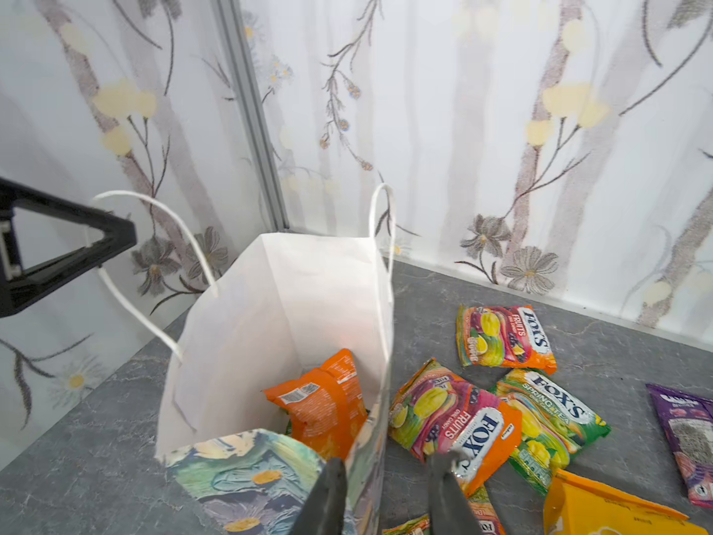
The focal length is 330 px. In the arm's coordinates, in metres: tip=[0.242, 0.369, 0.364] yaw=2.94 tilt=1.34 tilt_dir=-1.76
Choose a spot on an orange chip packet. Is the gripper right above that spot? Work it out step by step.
Orange chip packet: pixel (328, 414)
Going straight down, the gripper lands: below the picture
Gap right in the picture ≈ -0.069 m
Gap up in the picture ≈ 0.146 m
Picture right, in the arm's axes = (cos(yaw), sin(yaw)) = (cos(2.94), sin(2.94)) = (-0.980, 0.200)
Picture up, in the arm's axes = (-sin(yaw), cos(yaw)) = (-0.200, -0.980)
Move = gap right × picture right + gap up × picture up = -0.069 × (-0.980, 0.200) + 0.146 × (-0.200, -0.980) = (0.038, -0.157) m
New position = tip + move = (0.242, 0.369) + (0.038, -0.157) = (0.280, 0.212) m
Distance to move = √(0.038² + (-0.157)²) = 0.162 m
Lined up (within 0.02 m)? 0.162 ≥ 0.02, so no
